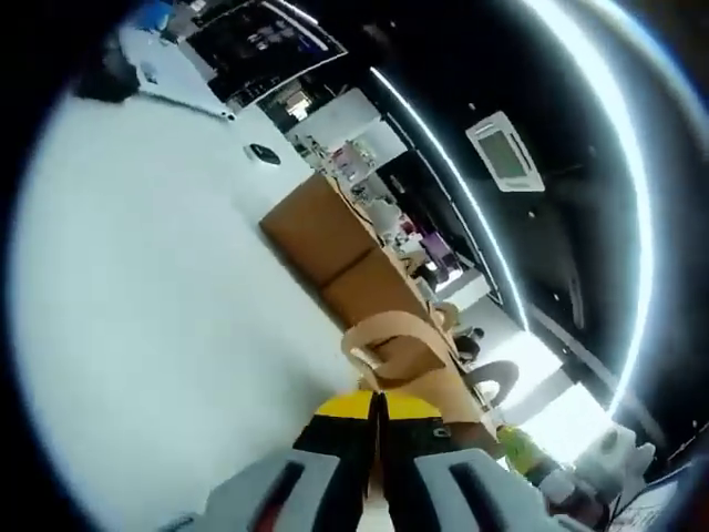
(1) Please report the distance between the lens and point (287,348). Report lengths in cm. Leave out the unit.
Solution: 14.6
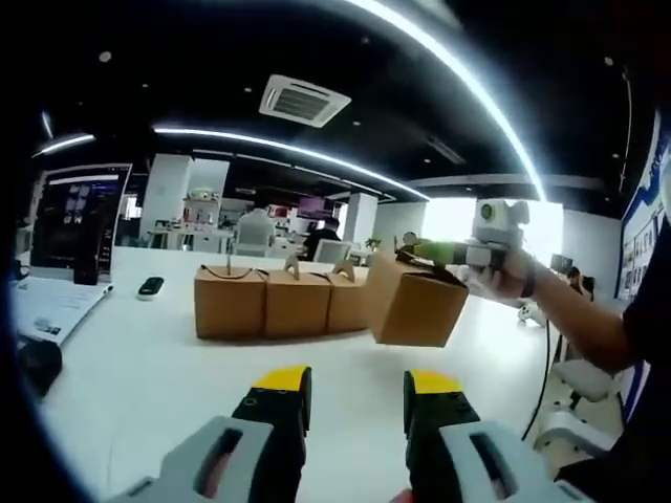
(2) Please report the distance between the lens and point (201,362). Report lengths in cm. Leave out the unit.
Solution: 18.9
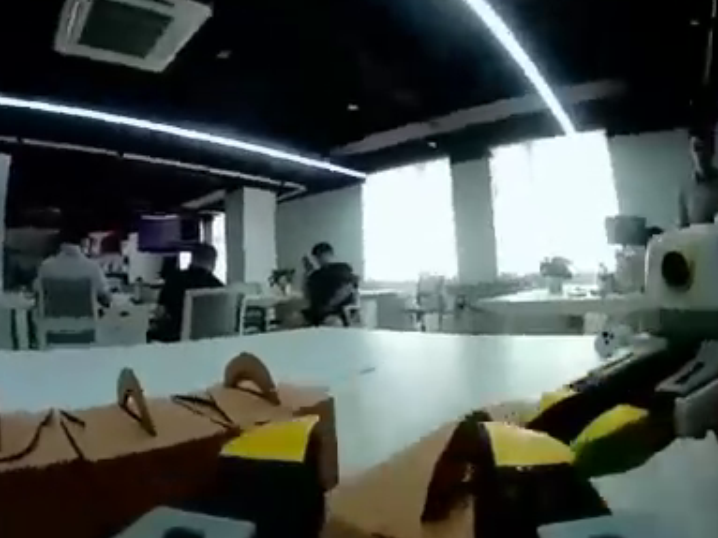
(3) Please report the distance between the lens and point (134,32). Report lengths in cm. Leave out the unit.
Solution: 186.7
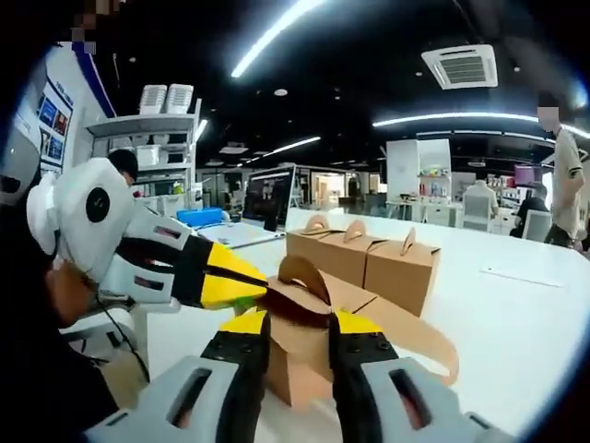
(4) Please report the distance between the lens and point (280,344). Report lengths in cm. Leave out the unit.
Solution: 10.1
